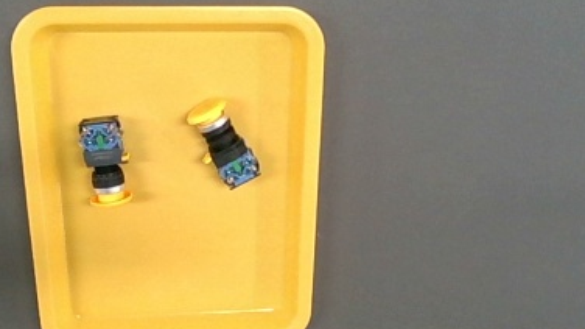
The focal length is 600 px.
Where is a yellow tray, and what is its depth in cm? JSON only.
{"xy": [198, 265], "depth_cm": 60.8}
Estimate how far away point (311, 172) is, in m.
0.563
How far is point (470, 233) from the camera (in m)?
0.624
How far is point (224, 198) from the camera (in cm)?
58.7
